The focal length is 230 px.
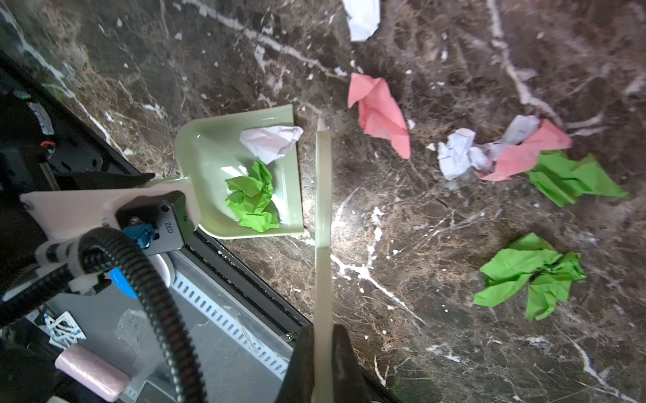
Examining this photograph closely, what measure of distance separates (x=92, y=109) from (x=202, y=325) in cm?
31.7

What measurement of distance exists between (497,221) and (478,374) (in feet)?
0.660

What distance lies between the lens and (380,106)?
0.196 metres

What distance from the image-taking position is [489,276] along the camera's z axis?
0.749ft

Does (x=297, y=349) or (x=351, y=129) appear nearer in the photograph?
(x=297, y=349)

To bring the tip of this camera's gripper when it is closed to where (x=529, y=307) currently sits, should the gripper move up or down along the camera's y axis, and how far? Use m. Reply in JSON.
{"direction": "down", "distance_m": 0.041}

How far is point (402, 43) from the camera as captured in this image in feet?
0.633

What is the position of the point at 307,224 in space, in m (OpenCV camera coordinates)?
(-0.016, 0.017, 0.271)

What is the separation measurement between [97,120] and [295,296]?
32.9 cm

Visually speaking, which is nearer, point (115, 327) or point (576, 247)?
point (576, 247)

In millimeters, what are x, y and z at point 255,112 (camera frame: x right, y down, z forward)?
(-66, -93, 231)

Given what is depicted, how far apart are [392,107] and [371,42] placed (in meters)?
0.057

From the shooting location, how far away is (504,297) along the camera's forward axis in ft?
0.736

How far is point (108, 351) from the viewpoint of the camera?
45.7 centimetres

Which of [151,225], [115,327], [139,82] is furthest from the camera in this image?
[115,327]

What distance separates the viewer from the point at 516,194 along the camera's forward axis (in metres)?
0.214

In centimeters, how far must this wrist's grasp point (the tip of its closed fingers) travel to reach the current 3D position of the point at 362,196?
17.1

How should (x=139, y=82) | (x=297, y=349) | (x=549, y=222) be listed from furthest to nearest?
(x=139, y=82)
(x=549, y=222)
(x=297, y=349)

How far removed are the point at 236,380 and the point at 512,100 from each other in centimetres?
52.7

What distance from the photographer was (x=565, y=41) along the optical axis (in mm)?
172

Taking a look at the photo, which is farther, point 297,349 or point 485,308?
point 485,308

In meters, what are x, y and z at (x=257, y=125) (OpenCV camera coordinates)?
(-0.066, -0.082, 0.236)

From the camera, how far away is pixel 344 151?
0.234 m

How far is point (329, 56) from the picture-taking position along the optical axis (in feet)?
0.681

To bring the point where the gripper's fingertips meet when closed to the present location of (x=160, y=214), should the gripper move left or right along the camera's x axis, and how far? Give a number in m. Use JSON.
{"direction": "left", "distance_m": 0.094}

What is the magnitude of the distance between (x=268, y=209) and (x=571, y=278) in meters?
0.305

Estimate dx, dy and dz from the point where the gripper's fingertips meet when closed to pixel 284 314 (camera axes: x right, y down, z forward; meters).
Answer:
(-0.051, 0.091, 0.233)
